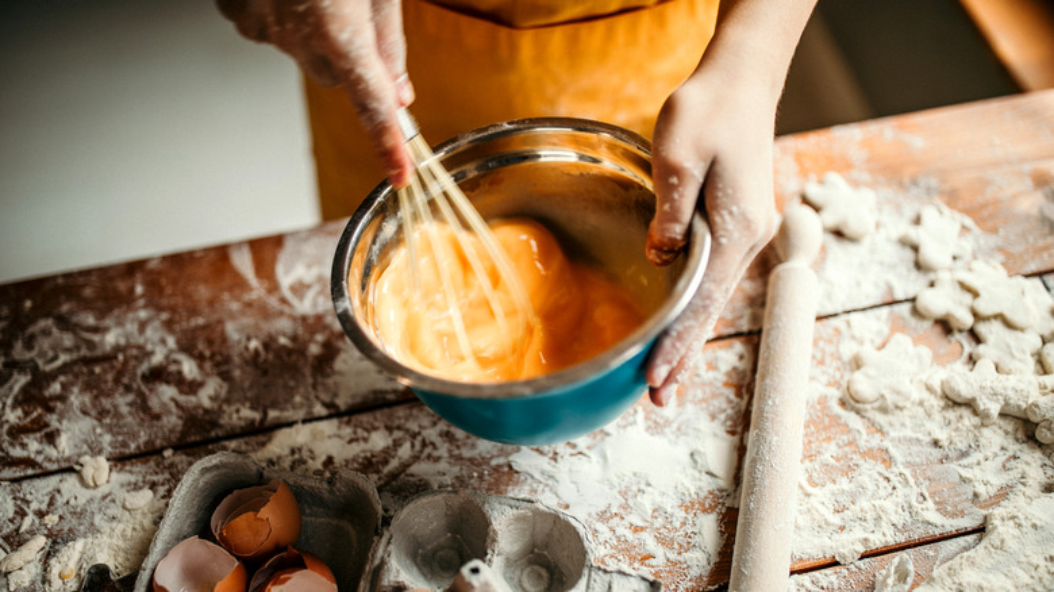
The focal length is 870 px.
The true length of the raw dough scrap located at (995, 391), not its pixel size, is 2.8 inches.
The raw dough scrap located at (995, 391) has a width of 1.5 inches.
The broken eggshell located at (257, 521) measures 1.6 inches across.
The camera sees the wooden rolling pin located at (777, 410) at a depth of 21.7 inches.
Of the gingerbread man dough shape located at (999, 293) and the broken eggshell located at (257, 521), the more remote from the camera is the gingerbread man dough shape.
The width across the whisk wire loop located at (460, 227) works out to 2.2 inches.
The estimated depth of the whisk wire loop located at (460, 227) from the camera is 21.6 inches.
